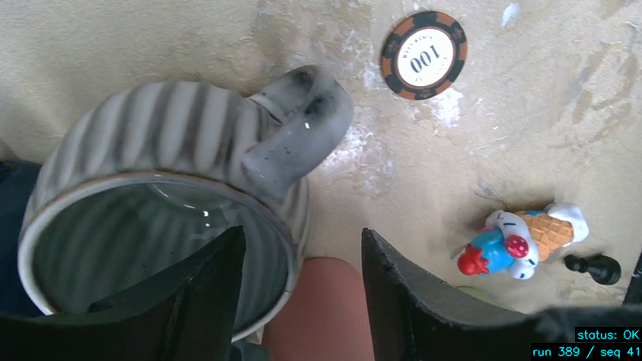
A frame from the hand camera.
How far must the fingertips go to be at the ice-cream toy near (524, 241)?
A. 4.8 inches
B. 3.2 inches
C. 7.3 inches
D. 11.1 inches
A
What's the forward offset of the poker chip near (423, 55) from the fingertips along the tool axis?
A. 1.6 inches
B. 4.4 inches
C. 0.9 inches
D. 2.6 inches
D
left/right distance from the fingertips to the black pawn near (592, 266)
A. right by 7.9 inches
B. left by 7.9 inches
A
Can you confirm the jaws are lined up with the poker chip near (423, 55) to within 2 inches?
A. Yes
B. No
B
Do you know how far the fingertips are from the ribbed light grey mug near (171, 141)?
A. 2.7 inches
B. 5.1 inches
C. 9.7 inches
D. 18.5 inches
A
